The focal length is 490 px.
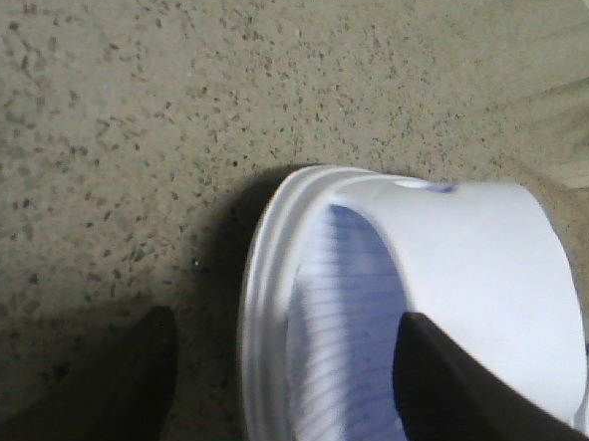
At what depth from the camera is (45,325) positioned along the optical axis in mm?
112

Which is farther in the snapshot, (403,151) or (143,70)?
(403,151)

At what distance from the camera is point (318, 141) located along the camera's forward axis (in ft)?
0.619

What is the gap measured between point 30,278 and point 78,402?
4.8cm

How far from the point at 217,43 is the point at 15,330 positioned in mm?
103

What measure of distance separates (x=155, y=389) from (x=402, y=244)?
0.265 ft

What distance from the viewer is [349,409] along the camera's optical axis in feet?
0.449

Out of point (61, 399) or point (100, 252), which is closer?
point (61, 399)

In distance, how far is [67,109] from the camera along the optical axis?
0.122 meters

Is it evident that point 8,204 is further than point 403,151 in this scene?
No

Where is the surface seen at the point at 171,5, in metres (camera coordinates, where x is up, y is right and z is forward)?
(0.066, -0.038, 0.149)

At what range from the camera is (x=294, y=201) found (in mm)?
142

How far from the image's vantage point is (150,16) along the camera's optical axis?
14.3 cm

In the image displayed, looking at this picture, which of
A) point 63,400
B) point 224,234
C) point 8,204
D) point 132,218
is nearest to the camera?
point 63,400

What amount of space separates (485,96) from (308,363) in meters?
0.247

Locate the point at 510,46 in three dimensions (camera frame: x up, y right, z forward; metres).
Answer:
(0.128, 0.158, 0.360)

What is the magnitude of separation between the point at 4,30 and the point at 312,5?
4.78 inches

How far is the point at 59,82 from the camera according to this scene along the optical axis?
0.121 meters

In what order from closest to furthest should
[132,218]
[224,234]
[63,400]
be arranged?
[63,400] < [132,218] < [224,234]

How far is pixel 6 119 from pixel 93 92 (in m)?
0.023

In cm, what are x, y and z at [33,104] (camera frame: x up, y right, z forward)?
(2.8, -6.2, 11.7)

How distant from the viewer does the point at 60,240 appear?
0.116 m

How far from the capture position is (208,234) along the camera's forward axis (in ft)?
0.481
